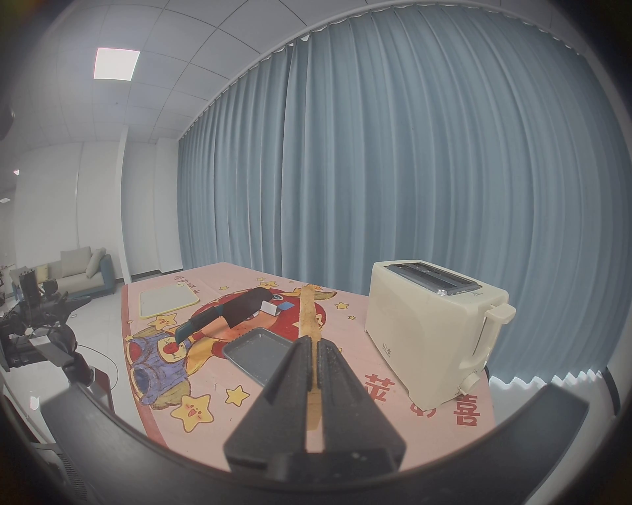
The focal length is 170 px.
Find the depth of the spot at pixel column 301, row 100. Give it in metres. Use a full sentence. -> From where the picture was taken, the spot at pixel column 301, row 100 is about 1.084 meters away.
The spot at pixel column 192, row 339 — depth? Give it in metres. Use a full sentence. -> The spot at pixel column 192, row 339 is at a depth of 0.301 meters.
Tell me how far into the scene the toaster located at column 431, row 329 sits, measured from the camera. Give it in metres. Use a full sentence. -> The camera sees the toaster located at column 431, row 329 at a depth of 0.170 meters.
Along the viewing direction, how far away is the bread located at column 309, row 329? Give it in metres. Use a full sentence. -> Seen from the camera, the bread located at column 309, row 329 lies at a depth of 0.102 meters.
Which one is less deep in the scene, the spot at pixel column 424, row 173 or the spot at pixel column 265, row 191? Use a full sentence. -> In the comparison between the spot at pixel column 424, row 173 and the spot at pixel column 265, row 191, the closer to the camera is the spot at pixel column 424, row 173.
How far does the camera sit from the spot at pixel column 323, row 241? Give it in metres. Use a full sentence. -> Seen from the camera, the spot at pixel column 323, row 241 lies at a depth of 1.228 meters.
Seen from the camera, which is farther off, the spot at pixel column 260, row 266 or the spot at pixel column 213, row 336? Use a full sentence. -> Measured from the camera, the farther of the spot at pixel column 260, row 266 and the spot at pixel column 213, row 336 is the spot at pixel column 260, row 266.
